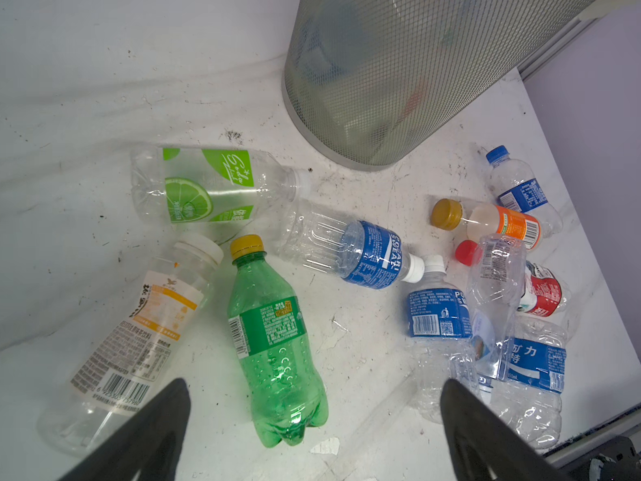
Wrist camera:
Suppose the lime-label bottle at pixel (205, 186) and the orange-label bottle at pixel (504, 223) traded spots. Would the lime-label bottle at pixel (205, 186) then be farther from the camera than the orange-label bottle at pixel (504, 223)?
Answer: yes
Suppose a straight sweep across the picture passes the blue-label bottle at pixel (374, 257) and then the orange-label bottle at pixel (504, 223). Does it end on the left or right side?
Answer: right
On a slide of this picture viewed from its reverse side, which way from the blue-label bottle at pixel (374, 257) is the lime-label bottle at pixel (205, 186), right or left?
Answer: right
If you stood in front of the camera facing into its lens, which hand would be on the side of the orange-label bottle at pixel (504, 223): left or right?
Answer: left
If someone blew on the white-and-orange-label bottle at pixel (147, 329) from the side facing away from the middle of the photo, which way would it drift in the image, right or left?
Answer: right
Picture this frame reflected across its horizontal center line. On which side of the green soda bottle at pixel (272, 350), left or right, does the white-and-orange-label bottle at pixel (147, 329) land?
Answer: left
